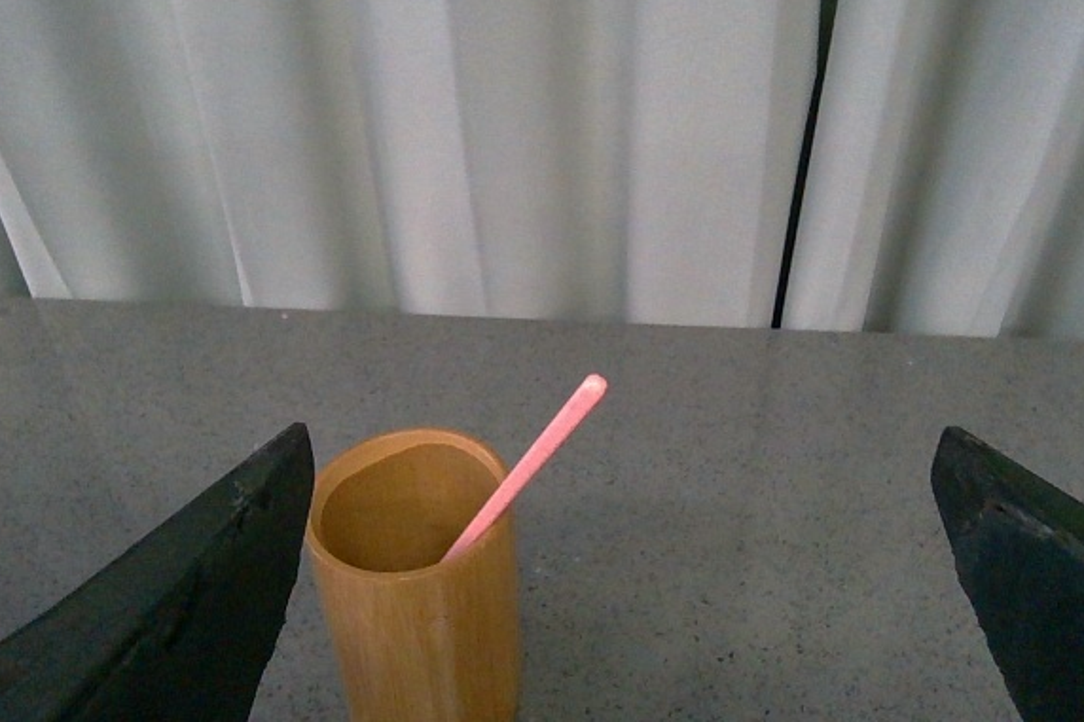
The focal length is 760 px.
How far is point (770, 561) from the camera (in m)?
0.425
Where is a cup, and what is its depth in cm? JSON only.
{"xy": [425, 631], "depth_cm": 27.6}
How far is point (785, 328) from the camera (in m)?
0.645
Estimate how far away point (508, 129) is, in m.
0.561
